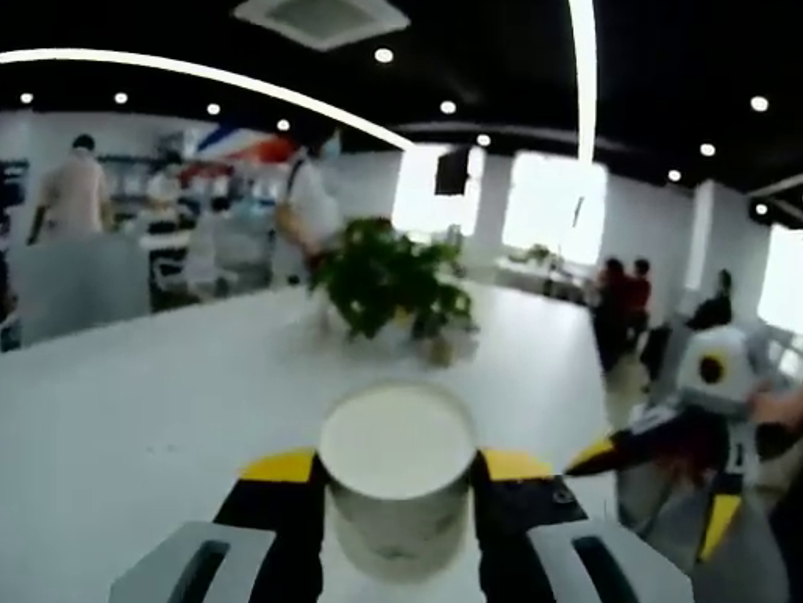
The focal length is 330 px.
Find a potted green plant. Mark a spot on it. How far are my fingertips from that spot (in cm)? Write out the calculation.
Where the fingertips would meet: at (382, 437), depth: about 12.4 cm
Potted green plant: at (391, 285), depth: about 69.4 cm
Forward = object depth - fingertip depth = 69.4 - 12.4 = 57.0 cm
Right of the fingertips: about 0.7 cm
Down from the fingertips: about -10.0 cm
Distance = sqrt(forward^2 + right^2 + down^2) = sqrt(57.0^2 + 0.7^2 + (-10.0)^2) = 57.9 cm
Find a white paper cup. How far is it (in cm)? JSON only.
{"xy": [399, 441], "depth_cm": 9.9}
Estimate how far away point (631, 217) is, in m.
3.776
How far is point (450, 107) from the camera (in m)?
3.698
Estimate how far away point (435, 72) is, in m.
3.031
